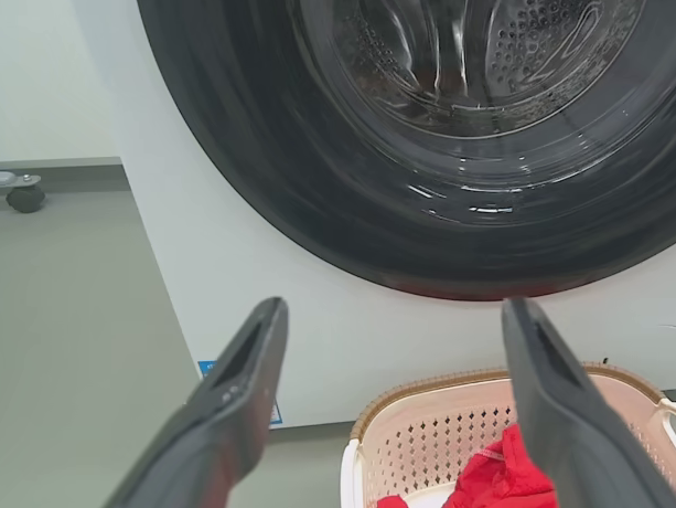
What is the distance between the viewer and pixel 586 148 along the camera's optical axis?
1.472ft

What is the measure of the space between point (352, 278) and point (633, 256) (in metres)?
0.255

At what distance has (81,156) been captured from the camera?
1.273 meters

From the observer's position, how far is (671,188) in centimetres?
43.1

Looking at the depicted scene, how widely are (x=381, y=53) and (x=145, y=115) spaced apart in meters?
0.191

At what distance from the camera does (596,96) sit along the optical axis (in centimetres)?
44.8

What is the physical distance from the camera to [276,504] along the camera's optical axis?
1.924 feet

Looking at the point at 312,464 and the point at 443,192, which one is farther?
the point at 312,464

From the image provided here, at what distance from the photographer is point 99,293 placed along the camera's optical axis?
0.956 metres

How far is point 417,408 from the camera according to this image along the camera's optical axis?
20.41 inches

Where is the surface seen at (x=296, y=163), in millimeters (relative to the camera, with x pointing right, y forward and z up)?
(-31, 437, 70)

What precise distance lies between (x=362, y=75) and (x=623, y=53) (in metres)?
0.216

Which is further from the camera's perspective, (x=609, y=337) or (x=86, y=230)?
(x=86, y=230)

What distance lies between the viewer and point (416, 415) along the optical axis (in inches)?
20.52

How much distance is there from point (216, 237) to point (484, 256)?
0.782 feet

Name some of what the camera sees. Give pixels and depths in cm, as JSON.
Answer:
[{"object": "laundry basket", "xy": [437, 431], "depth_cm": 53.3}]

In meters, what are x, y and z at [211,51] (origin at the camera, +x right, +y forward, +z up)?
(-0.086, 0.393, 0.139)
